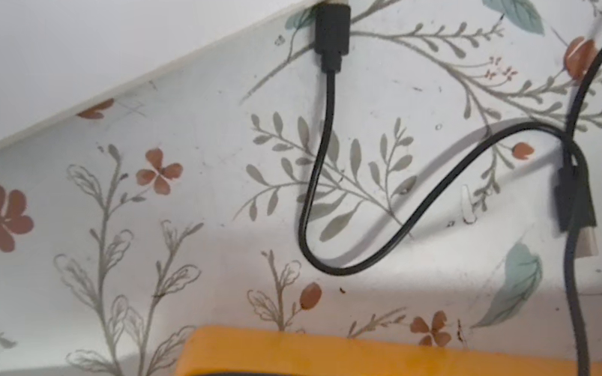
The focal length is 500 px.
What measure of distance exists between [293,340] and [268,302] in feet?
0.043

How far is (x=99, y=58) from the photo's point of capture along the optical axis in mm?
124

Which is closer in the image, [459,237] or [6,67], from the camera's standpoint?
[6,67]

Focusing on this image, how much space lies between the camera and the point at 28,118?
12.3cm

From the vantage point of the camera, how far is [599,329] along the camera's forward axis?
14.6 centimetres

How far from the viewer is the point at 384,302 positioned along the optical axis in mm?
142

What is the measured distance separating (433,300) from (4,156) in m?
0.123

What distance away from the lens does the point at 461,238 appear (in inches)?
5.63

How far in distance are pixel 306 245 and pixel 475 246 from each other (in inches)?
1.92

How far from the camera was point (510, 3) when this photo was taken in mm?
143

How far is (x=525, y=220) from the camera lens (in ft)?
0.472

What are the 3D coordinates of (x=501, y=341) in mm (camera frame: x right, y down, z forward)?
(59, 43, 144)

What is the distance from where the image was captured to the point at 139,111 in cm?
13.7

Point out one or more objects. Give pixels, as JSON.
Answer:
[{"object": "black cable", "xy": [318, 176]}]

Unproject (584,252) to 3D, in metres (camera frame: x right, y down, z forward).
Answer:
(0.082, 0.018, 0.144)

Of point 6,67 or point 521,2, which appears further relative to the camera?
point 521,2

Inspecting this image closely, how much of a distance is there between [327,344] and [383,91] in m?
0.067
